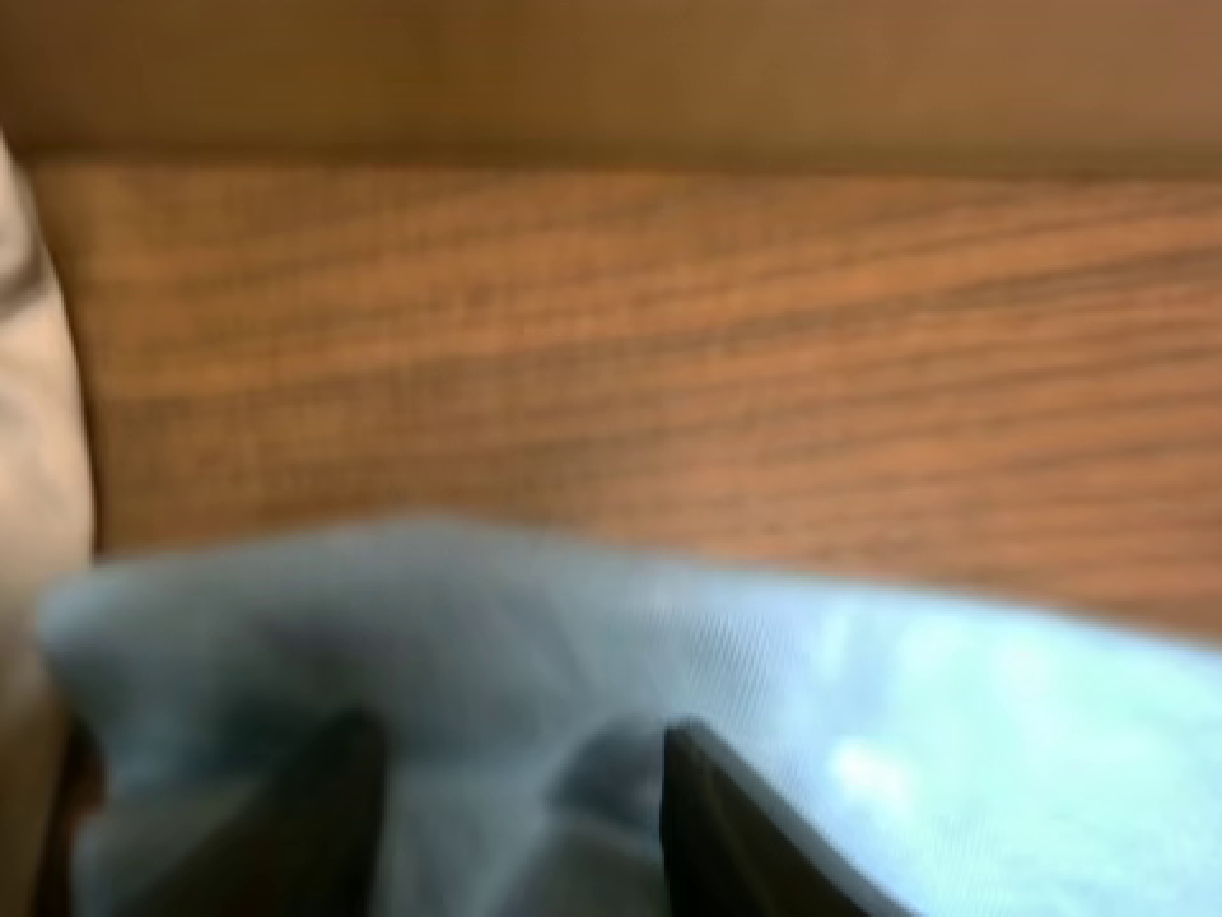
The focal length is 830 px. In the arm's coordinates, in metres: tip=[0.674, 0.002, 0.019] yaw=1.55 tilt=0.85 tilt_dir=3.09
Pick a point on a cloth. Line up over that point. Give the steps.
Cloth: pixel (1042, 762)
Spot straight below the gripper: (515, 759)
Error right in the image ≈ 0.073 m
Error up in the image ≈ 0.001 m
Image right, in the arm's axes = (cos(yaw), sin(yaw)) = (cos(1.55), sin(1.55)) = (0.021, 1.000)
Image up, in the arm's axes = (-sin(yaw), cos(yaw)) = (-1.000, 0.021)
Move = error right · image right + error up · image up = 0.073 · (0.021, 1.000) + 0.001 · (-1.000, 0.021) = (0.001, 0.073) m
Target = tip + move = (0.674, 0.002) + (0.001, 0.073) = (0.675, 0.075) m
Length of the move = √(0.001² + 0.073²) = 0.073 m
Lined up to begin with (within 0.02 m)? 0.073 ≥ 0.02, so no
